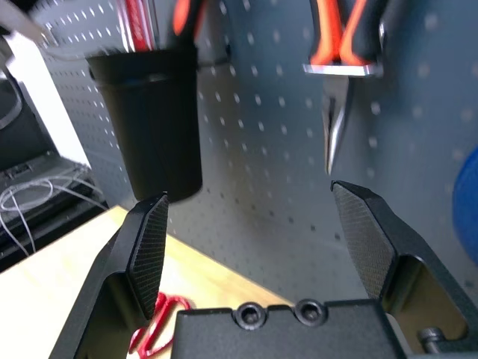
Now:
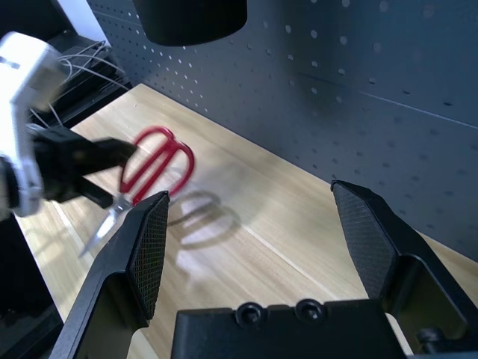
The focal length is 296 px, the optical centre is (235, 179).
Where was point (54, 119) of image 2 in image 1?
[25, 235]
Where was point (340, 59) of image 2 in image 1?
[277, 206]
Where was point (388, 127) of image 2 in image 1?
[316, 255]
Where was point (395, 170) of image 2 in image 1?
[328, 288]
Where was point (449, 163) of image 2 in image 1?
[361, 282]
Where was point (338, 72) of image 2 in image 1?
[276, 214]
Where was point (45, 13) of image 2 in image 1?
[33, 138]
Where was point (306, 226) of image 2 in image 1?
hidden
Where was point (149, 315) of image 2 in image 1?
on the gripper
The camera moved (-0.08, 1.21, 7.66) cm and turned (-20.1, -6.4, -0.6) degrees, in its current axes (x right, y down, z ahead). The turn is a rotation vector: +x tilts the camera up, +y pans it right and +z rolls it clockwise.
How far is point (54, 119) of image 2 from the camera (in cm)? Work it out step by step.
Match in image 1: (25, 235)
Lens distortion: small
Corrected for the turn = (25, 235) rotated by (20.1, 6.4, 0.6) degrees = (72, 128)
Parallax in x = 72 - 54 = 18 px
Pixels from centre = 72 - 235 = -163 px
Depth = (focal length * move right - pixels from centre * move ahead) / parallax = (296 * (-0.08) - (-163) * 7.66) / 18 = (-23.68 - (-1248.58)) / 18 = 1224.9 / 18 = 68.1 cm
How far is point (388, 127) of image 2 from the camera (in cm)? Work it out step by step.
Match in image 1: (316, 255)
Lens distortion: small
Corrected for the turn = (316, 255) rotated by (20.1, 6.4, 0.6) degrees = (350, 151)
Parallax in x = 350 - 388 = -38 px
Pixels from centre = 350 - 235 = 115 px
Depth = (focal length * move right - pixels from centre * move ahead) / parallax = (296 * (-0.08) - 115 * 7.66) / (-38) = (-23.68 - 880.9) / (-38) = -904.58 / (-38) = 23.8 cm
